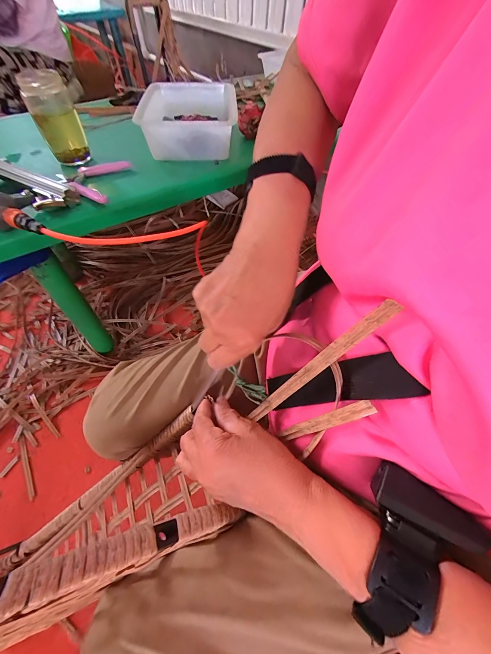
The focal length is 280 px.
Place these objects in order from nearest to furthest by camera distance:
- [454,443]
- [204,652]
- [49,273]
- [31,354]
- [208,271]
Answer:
[454,443], [204,652], [49,273], [31,354], [208,271]

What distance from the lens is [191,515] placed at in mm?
231

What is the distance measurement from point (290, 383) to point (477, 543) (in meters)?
0.165

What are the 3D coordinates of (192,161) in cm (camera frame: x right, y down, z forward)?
(-11.7, -36.9, 61.4)

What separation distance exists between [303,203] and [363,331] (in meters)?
0.130

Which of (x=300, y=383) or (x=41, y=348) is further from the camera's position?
(x=41, y=348)

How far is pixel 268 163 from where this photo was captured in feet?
0.837

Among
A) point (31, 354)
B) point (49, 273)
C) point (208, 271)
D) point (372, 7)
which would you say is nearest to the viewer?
point (372, 7)

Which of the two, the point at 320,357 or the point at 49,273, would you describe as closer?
the point at 320,357

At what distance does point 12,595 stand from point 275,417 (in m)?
0.218

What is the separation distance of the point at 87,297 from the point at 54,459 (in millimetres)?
556

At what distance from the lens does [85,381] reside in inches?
31.78

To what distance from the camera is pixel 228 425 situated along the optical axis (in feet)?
0.904

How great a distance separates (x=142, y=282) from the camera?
1047mm

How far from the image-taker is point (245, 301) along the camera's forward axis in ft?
0.728

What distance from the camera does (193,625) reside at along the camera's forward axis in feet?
0.692

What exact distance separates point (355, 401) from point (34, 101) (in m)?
0.729

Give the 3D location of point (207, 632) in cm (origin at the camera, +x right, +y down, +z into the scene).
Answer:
(-2.9, 23.0, 20.8)

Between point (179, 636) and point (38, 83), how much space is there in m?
0.767

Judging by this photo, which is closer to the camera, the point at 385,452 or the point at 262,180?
the point at 385,452

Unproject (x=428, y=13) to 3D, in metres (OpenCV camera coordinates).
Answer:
(0.088, -0.151, 0.133)

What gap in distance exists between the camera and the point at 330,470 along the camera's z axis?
0.246 meters

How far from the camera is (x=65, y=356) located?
33.38 inches
